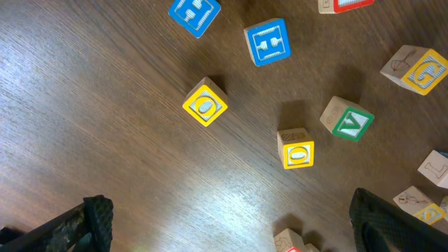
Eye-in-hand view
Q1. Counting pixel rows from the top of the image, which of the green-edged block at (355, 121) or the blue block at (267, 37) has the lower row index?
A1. The blue block

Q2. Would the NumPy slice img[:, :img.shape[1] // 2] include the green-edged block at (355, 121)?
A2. No

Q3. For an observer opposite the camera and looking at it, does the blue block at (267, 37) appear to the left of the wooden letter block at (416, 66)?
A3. No

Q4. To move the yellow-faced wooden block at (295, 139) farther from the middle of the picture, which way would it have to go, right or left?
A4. Right

